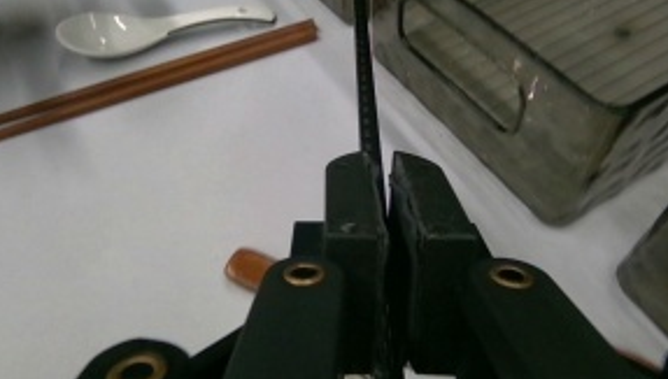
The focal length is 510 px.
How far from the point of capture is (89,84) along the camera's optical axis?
305 mm

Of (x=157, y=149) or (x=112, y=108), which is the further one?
(x=112, y=108)

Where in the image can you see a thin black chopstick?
(366, 52)

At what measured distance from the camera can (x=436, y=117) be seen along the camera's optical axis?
26.4 cm

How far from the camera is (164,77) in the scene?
11.69 inches

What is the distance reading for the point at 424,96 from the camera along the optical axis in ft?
0.860

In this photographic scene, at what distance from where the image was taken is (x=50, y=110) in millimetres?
293

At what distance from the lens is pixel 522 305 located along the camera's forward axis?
6.4cm

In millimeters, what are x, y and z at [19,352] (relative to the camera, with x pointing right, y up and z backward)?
(-131, -68, -212)

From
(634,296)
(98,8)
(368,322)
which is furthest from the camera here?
(98,8)

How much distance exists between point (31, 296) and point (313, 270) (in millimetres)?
207

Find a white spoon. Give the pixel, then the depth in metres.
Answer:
(112, 29), 0.316 metres

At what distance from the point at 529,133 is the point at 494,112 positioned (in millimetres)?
22

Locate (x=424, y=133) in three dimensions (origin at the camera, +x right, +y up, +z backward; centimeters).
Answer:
(4.6, 2.9, -25.9)

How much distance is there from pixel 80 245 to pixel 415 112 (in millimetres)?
180

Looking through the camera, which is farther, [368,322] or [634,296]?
[634,296]

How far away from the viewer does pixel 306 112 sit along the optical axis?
0.276m

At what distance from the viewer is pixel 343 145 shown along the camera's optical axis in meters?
0.260

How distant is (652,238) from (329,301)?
0.158 meters
